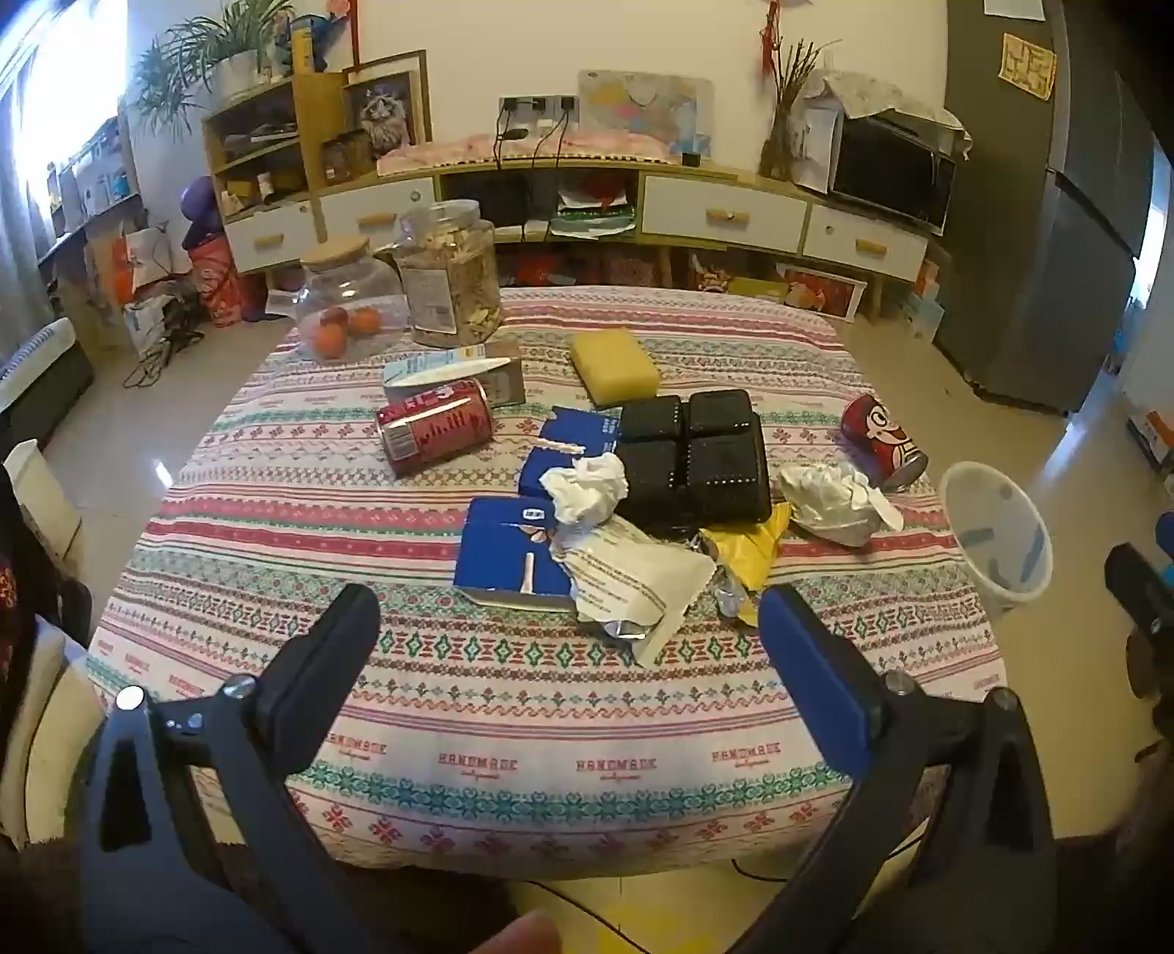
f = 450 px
Check this for me: is the red soda can at (442,422) wider than 10 centimeters?
No.
Within the camera frame, is the yellow sponge at (613,365) situated up or down from the yellow wrapper at (743,548)?
Up.
Looking at the yellow sponge at (613,365), would the yellow wrapper at (743,548) have to come closer to the camera or go farther from it to end up there?
Farther.
The red soda can at (442,422) stays put; if you carried the yellow wrapper at (743,548) there, would you move it right or left across the image?
Left.
To get to the small carton at (495,362) in this view, which way must the yellow wrapper at (743,548) slide, left or right?
Left.
The yellow sponge at (613,365) needs to end up where the red soda can at (442,422) is; how far left/right, up/down and forward/back should it go by the camera's axes?
13.2 centimeters left, 5.6 centimeters down, 7.5 centimeters back.
